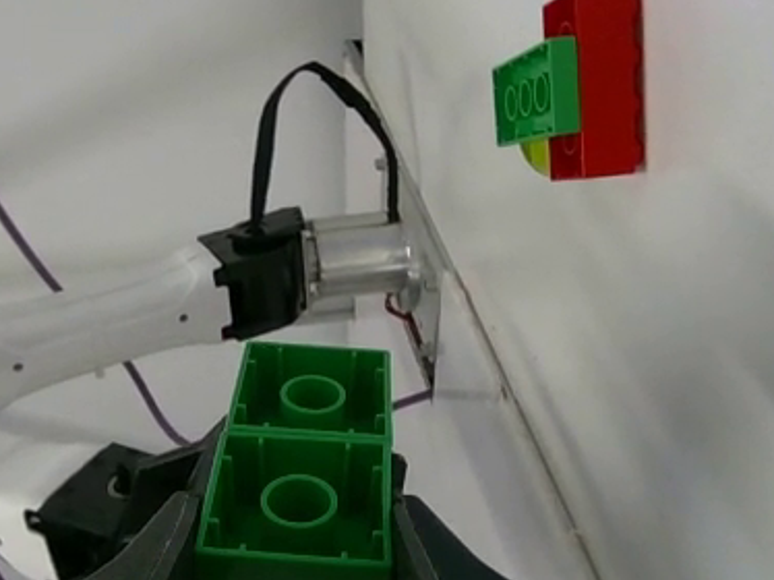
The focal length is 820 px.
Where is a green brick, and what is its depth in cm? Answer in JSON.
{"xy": [537, 92], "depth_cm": 29.3}
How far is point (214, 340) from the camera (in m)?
0.616
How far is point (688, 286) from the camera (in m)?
0.264
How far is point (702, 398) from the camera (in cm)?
26.4
